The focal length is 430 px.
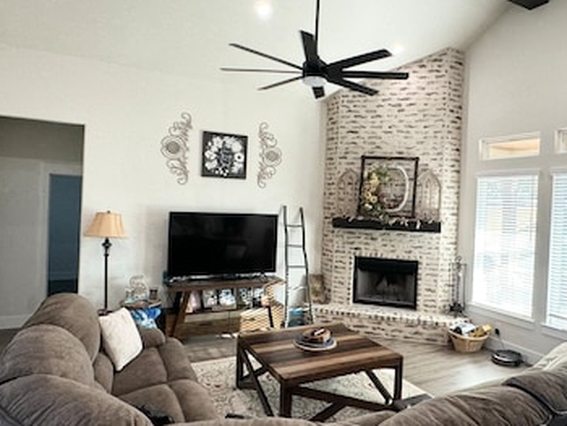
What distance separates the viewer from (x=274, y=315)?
5409 mm

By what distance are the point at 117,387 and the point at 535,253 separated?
4098mm

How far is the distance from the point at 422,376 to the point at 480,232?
202cm

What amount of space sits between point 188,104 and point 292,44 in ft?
4.98

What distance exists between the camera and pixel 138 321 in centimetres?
458

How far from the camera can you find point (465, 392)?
1.73 meters

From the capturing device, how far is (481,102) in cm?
506

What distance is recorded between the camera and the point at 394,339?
17.1ft

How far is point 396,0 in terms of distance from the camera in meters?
4.37

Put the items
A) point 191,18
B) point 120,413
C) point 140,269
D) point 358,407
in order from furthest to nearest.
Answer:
point 140,269 > point 191,18 > point 358,407 > point 120,413

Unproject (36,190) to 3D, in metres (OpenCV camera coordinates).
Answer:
(-2.92, -0.28, 5.56)

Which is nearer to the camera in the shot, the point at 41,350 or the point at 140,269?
the point at 41,350

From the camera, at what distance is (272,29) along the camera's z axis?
4.61m

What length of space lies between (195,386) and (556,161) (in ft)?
13.0

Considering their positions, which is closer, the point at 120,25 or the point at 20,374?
the point at 20,374

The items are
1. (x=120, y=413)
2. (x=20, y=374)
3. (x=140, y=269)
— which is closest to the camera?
(x=120, y=413)

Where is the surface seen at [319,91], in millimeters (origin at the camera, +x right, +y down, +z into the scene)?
(317, -989, 3479)

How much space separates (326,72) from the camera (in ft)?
10.1

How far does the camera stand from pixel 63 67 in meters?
4.92

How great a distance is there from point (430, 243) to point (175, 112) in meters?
3.57

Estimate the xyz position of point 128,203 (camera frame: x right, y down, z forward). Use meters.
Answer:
(-1.77, -0.12, 5.29)

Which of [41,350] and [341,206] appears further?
[341,206]

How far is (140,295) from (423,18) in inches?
176
